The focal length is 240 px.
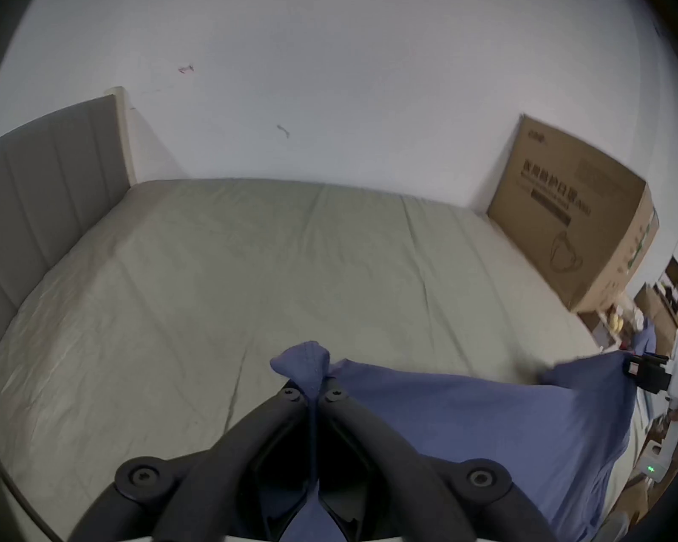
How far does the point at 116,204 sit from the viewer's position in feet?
1.709

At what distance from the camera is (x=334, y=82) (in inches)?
23.26

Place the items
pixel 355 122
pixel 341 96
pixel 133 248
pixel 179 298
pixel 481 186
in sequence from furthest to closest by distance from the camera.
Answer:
pixel 481 186 → pixel 355 122 → pixel 341 96 → pixel 133 248 → pixel 179 298

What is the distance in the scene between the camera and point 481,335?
38.9 cm

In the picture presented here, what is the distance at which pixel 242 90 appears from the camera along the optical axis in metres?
0.561

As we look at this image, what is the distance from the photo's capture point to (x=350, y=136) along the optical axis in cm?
71.8

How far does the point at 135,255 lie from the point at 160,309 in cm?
18.1

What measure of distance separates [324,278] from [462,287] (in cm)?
30.4

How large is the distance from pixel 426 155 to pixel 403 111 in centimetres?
18.4

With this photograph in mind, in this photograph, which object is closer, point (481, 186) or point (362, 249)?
point (362, 249)

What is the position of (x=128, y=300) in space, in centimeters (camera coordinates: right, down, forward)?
(-34.3, 4.8, 29.1)

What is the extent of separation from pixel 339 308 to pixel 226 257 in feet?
0.755

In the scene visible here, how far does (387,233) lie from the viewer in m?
0.591

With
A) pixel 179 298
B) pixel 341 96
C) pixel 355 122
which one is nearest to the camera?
pixel 179 298

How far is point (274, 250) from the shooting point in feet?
1.497

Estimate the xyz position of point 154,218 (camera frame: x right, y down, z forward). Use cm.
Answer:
(-45.9, -13.7, 47.9)

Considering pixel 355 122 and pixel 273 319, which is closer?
pixel 273 319

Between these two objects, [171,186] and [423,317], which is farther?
[171,186]

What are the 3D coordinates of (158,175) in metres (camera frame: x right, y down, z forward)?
(-0.651, -0.359, 0.670)

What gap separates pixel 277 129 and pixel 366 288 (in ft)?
1.940

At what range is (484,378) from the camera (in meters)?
0.319

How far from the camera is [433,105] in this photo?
2.164 feet

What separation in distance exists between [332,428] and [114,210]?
2.654ft
